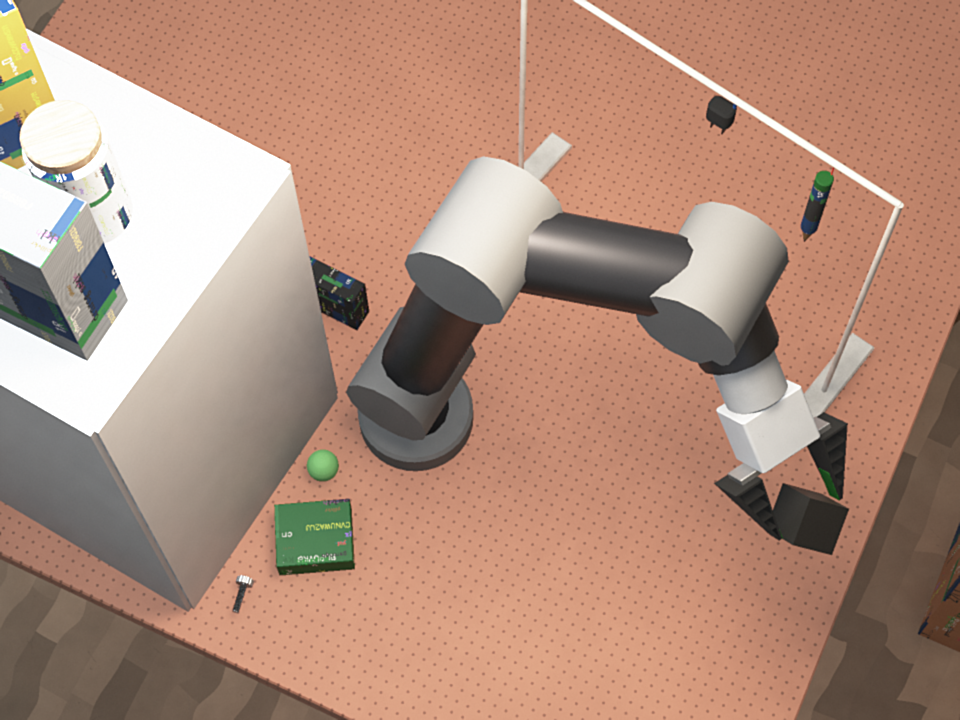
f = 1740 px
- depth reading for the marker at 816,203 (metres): 1.63
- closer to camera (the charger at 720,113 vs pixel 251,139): charger at 720,113
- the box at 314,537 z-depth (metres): 1.85
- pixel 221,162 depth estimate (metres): 1.52
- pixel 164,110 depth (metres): 1.54
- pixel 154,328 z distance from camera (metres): 1.45
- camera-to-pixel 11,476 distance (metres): 1.75
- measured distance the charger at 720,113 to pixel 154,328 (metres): 0.56
